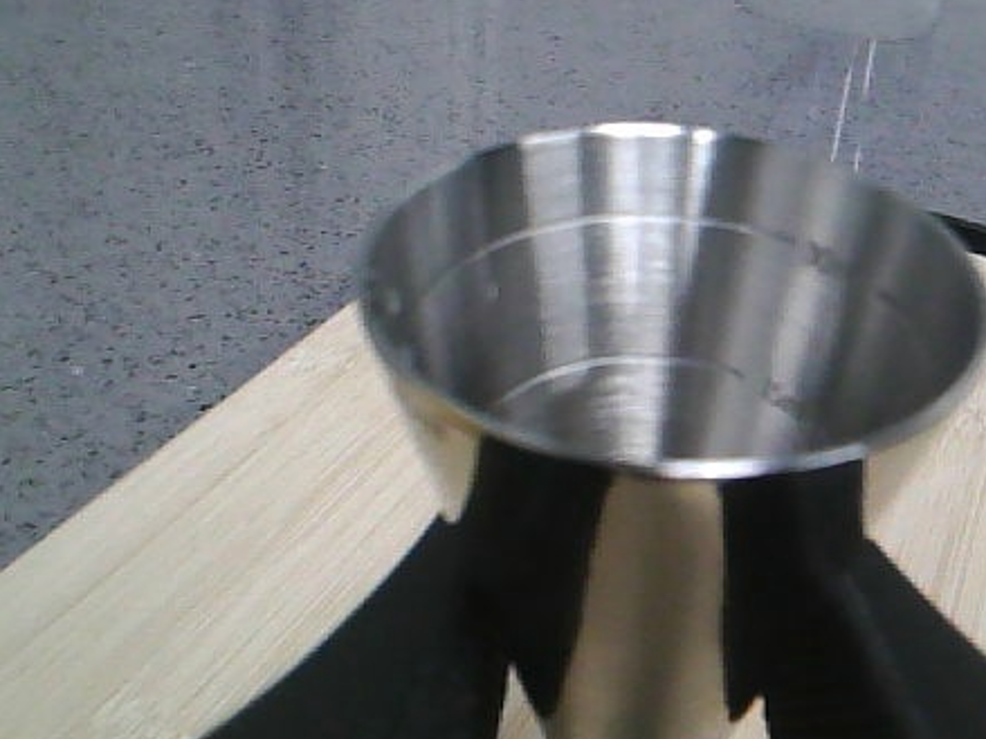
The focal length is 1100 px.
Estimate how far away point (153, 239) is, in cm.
33.0
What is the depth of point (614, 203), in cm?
10.3
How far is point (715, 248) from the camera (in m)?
0.104
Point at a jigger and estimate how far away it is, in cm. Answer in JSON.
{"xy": [652, 333], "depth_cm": 10.7}
